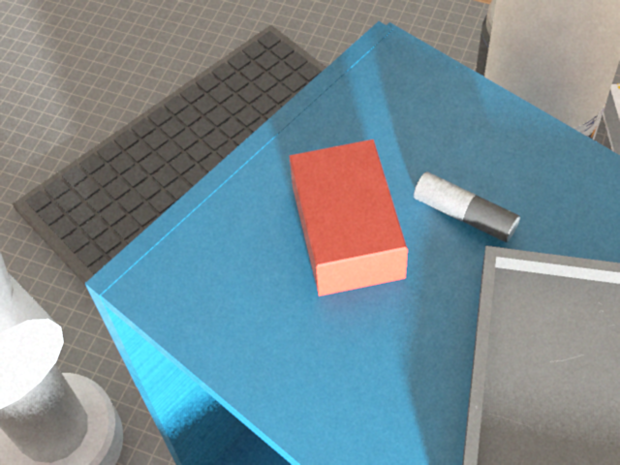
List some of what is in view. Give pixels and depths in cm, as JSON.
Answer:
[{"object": "box", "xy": [348, 217], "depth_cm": 43.5}]

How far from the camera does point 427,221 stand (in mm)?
464

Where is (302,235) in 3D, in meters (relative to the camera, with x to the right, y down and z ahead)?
(-0.004, 0.002, 0.463)

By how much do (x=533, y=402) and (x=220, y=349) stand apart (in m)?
0.139

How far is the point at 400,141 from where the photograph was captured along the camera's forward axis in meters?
0.491

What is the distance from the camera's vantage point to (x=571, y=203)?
1.528 feet

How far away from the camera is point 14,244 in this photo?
82.3cm

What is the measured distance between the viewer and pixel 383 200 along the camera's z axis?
1.440ft

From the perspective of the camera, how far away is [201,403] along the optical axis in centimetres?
61.8

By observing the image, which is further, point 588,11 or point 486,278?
point 588,11

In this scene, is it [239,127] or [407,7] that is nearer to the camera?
[239,127]

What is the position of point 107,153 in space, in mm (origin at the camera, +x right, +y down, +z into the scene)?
(-180, -70, 850)

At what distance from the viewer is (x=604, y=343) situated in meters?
0.422

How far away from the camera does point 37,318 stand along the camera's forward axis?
1.752ft

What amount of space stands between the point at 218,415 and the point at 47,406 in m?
0.113

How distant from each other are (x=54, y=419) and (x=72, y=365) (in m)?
0.125

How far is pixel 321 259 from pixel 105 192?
1.471 feet
